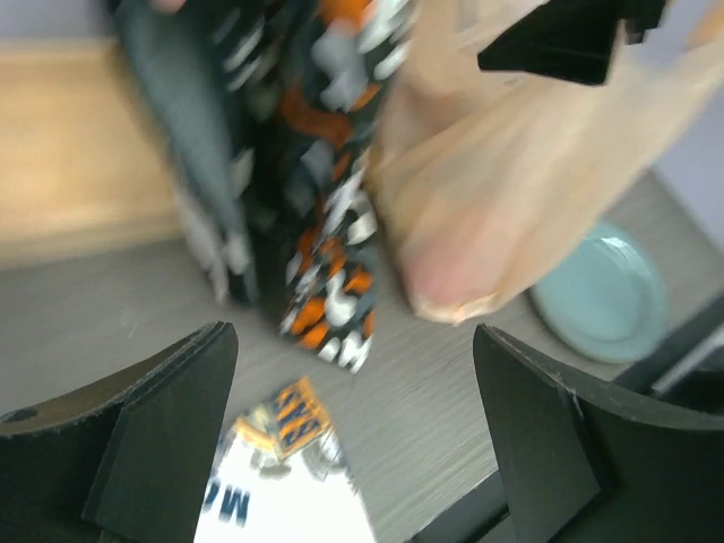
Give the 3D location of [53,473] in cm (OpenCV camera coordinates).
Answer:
(-4.3, 2.8, 6.1)

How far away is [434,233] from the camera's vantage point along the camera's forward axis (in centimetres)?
47.1

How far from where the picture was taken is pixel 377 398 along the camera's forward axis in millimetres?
486

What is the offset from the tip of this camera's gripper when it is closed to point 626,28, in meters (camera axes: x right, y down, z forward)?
(0.152, -0.157, 0.099)

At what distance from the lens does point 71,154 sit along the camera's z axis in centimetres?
47.4

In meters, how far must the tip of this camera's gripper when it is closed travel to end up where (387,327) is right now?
0.377

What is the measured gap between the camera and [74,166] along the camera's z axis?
470mm

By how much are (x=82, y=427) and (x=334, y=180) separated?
11.37 inches

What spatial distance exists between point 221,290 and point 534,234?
31.7cm

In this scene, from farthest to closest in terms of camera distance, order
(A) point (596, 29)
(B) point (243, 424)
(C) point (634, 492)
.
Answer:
1. (B) point (243, 424)
2. (A) point (596, 29)
3. (C) point (634, 492)

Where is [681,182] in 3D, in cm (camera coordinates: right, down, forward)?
(56.9, -16.3, 78.4)

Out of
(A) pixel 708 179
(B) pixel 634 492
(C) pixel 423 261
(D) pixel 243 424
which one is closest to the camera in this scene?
(B) pixel 634 492

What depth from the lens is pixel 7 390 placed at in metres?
0.397

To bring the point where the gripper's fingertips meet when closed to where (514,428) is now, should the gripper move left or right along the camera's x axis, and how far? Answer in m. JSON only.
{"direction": "right", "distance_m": 0.041}

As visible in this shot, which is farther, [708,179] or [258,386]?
[708,179]

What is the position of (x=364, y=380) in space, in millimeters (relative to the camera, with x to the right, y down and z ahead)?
(2, 118, 490)

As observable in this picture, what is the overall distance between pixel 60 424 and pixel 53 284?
45.9cm

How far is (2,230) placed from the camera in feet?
1.366

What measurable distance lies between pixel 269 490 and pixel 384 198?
333 mm

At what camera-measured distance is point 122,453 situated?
0.256ft

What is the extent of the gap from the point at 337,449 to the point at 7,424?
0.404m

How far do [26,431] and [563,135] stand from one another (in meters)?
0.396

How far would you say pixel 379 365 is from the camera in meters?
0.501

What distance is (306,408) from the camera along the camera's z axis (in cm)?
44.2

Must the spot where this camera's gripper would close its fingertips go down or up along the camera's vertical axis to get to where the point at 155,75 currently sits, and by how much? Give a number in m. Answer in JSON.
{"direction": "up", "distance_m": 0.110}

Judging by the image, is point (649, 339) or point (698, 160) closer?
point (649, 339)

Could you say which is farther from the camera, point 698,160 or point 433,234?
point 698,160
